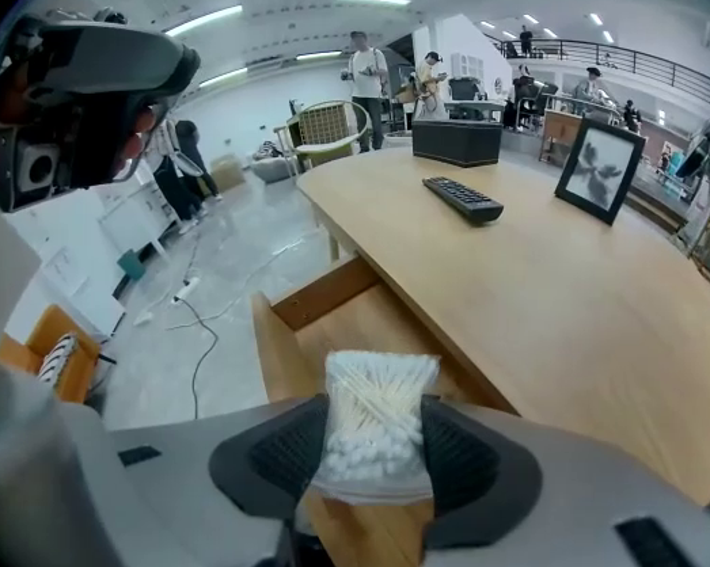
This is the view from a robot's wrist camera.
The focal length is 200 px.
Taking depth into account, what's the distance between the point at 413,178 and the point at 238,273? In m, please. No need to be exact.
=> 1.09 m
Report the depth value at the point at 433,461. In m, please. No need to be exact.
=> 0.08 m
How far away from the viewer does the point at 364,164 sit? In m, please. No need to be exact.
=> 0.53 m
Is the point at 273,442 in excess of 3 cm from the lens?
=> Yep
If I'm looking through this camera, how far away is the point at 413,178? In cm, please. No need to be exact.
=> 37 cm
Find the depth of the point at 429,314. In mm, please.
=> 138 mm
